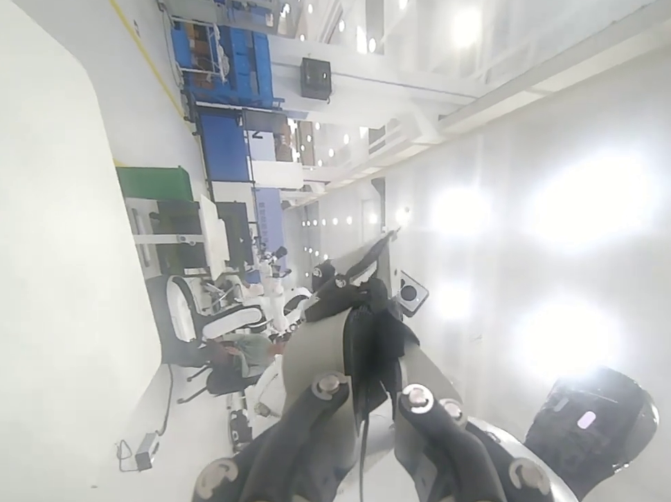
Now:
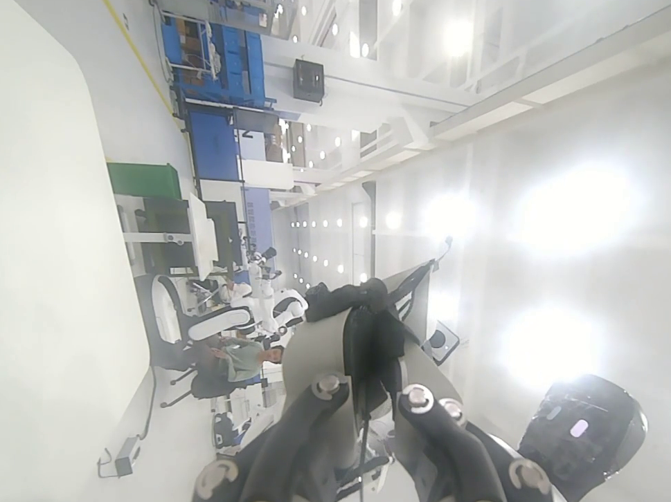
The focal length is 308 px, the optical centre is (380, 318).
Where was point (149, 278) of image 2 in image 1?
[164, 279]
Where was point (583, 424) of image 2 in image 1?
[590, 415]
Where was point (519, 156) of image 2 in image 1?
[531, 147]
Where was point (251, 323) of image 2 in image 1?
[262, 321]
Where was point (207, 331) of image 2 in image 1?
[221, 329]
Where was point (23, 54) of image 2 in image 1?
[30, 62]
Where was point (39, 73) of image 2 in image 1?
[47, 79]
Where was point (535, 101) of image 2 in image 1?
[546, 89]
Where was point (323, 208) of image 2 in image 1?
[332, 206]
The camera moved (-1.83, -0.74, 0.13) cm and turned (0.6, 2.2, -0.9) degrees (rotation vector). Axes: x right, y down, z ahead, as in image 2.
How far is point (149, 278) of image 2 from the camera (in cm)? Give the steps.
In image 1: (164, 279)
Lens distortion: small
Corrected for the turn = (164, 279) rotated by (-0.6, -2.2, 0.9) degrees = (147, 278)
Shift in x = 147 − 149 = -2 px, too small to triangulate
Depth ≈ 221.6 cm
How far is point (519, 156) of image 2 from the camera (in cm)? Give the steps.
In image 1: (531, 147)
Lens distortion: small
Corrected for the turn = (531, 147) rotated by (-0.6, -2.2, 0.9) degrees = (518, 156)
Shift in x = 518 − 519 = -1 px, too small to triangulate
Depth ≈ 487.9 cm
